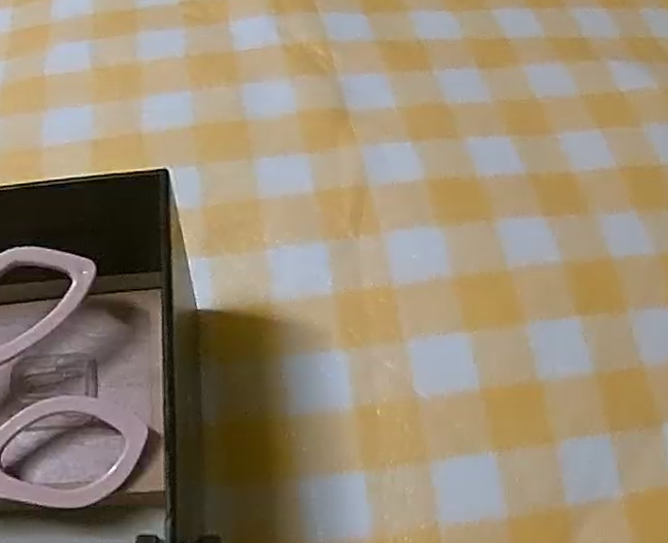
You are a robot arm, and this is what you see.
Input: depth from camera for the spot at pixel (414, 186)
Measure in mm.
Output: about 270 millimeters
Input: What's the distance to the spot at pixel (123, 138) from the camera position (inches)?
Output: about 11.0 inches
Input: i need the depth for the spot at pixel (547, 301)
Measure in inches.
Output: about 9.7 inches
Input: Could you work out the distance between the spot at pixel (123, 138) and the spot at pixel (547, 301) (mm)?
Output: about 163 millimeters
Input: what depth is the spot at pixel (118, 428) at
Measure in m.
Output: about 0.195 meters
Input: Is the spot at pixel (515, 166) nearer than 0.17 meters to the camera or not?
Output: no
